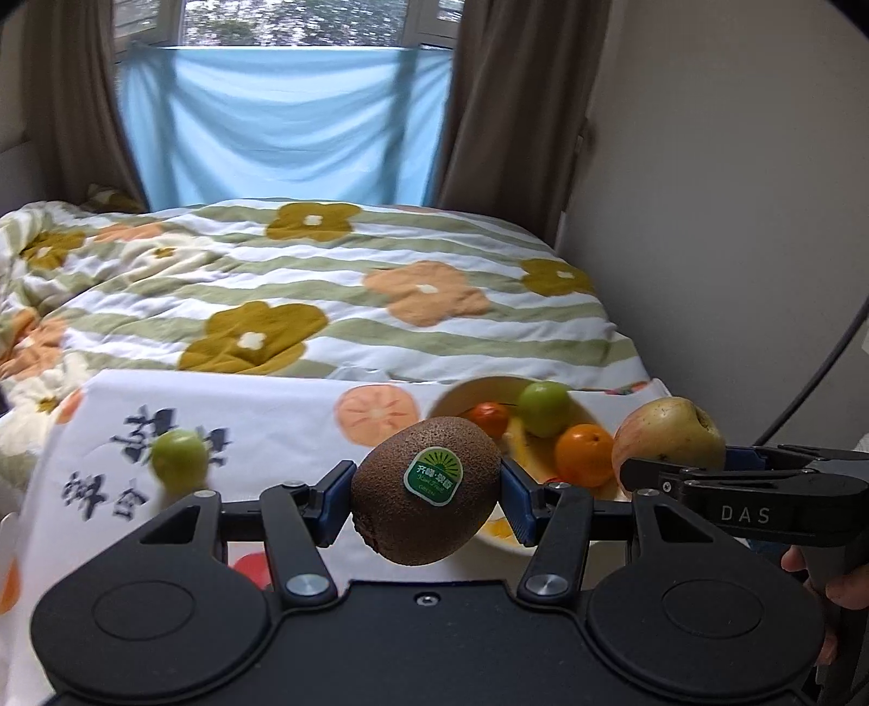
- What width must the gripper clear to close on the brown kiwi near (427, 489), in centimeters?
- It measures about 5.5 cm.
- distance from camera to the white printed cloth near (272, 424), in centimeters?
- Approximately 35.4 cm.
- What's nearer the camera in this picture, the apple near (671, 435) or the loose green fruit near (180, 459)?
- The apple, I think.
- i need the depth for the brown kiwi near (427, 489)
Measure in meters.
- I'd estimate 0.122 m.
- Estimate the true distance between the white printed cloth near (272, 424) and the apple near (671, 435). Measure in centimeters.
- My estimate is 32.0 cm.
